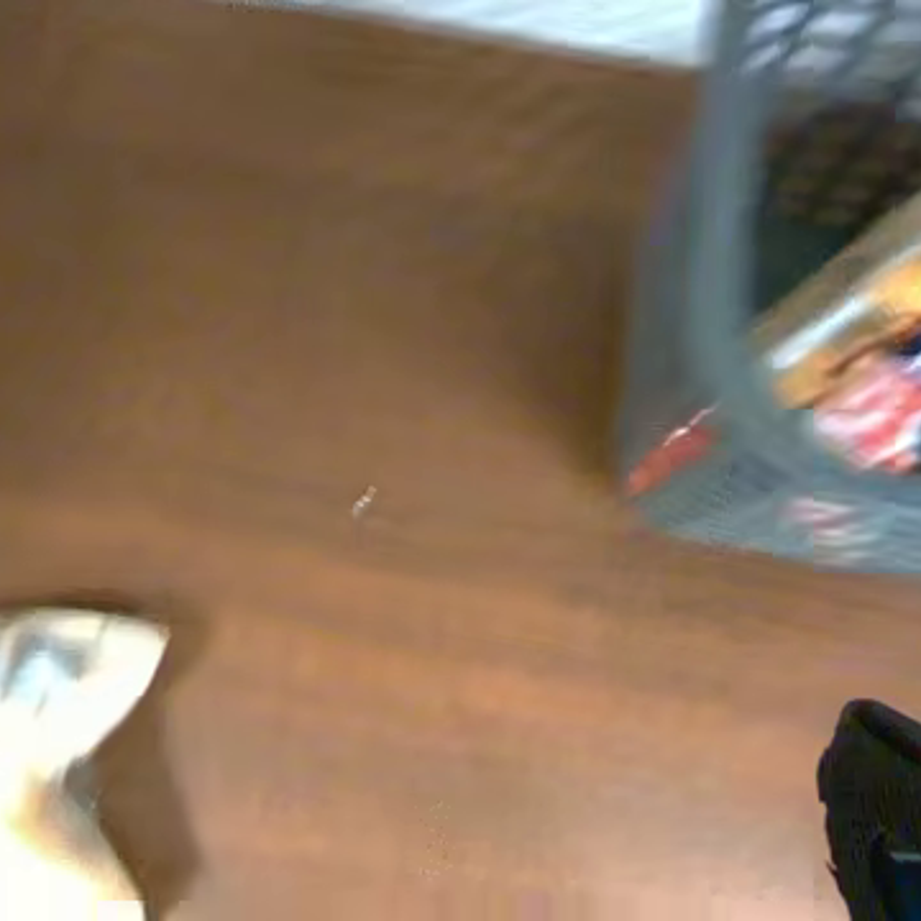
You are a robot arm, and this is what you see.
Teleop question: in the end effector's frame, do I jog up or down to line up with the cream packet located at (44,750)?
down

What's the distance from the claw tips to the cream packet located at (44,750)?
roughly 424 millimeters

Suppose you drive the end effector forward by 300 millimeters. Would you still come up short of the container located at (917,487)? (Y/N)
N

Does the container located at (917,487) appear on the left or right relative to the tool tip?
right

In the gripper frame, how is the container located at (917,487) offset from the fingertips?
right 162 millimeters, down 49 millimeters and forward 160 millimeters

